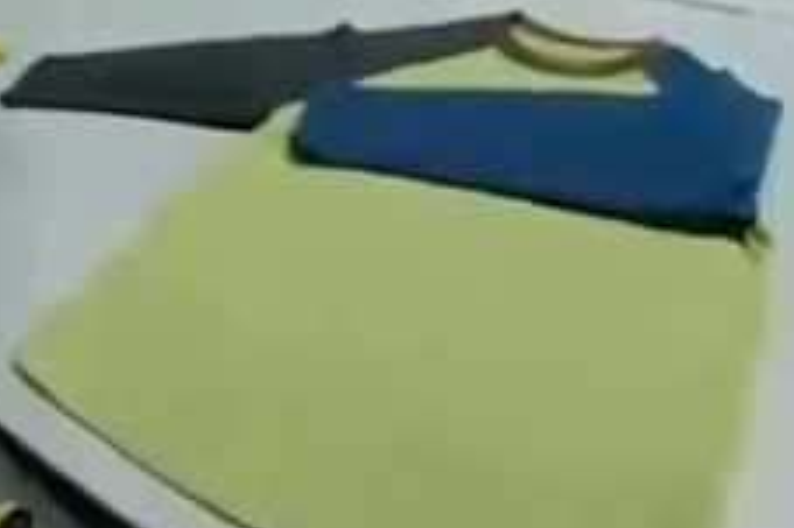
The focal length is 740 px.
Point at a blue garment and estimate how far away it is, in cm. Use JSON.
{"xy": [673, 155], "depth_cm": 45.0}
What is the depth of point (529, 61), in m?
0.554
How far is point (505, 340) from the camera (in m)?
0.354
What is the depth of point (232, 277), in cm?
40.1
